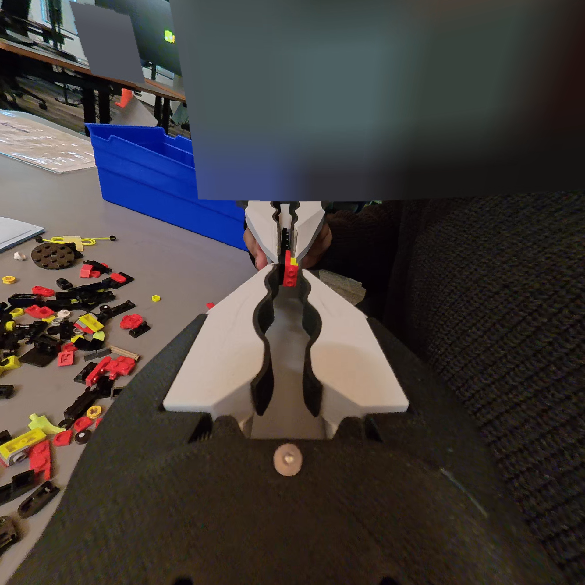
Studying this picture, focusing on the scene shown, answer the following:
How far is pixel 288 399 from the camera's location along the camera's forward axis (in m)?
0.228

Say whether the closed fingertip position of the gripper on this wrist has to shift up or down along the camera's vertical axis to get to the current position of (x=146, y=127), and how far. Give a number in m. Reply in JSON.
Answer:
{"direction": "up", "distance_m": 0.289}

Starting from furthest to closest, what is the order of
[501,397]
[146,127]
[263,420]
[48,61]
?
[48,61] > [146,127] > [263,420] > [501,397]

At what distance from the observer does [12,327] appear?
7.24 inches

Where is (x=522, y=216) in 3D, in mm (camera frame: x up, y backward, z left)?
(41, -133, -125)

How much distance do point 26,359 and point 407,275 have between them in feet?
1.027

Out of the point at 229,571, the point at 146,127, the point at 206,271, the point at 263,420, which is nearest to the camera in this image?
the point at 229,571

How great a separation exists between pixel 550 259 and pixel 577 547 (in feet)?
0.367

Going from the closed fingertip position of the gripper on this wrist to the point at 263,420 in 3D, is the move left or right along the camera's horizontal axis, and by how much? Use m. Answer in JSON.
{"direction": "left", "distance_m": 0.024}

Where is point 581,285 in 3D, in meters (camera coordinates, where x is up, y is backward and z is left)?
(0.003, -0.104, -0.123)

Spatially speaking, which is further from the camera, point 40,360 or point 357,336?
point 40,360

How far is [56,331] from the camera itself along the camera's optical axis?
0.195m

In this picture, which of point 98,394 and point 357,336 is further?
point 98,394

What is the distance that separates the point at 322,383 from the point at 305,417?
172mm

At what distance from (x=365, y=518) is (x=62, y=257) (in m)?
0.335

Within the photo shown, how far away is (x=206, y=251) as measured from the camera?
0.380 m

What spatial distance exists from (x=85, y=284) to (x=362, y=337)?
284mm

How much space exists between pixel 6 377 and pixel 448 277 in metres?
0.303

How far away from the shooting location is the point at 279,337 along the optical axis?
28.9 centimetres

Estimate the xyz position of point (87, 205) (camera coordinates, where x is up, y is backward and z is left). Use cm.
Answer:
(12.9, -36.2, 30.3)

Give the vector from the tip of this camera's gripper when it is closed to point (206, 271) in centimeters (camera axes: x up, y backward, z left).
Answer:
(1.4, -18.6, 11.9)

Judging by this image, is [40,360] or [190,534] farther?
[40,360]

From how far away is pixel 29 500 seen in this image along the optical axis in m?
0.121

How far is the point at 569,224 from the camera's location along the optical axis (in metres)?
0.116

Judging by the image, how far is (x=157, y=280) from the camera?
289mm

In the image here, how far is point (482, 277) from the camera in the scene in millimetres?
142

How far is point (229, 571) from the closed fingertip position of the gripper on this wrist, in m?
0.129
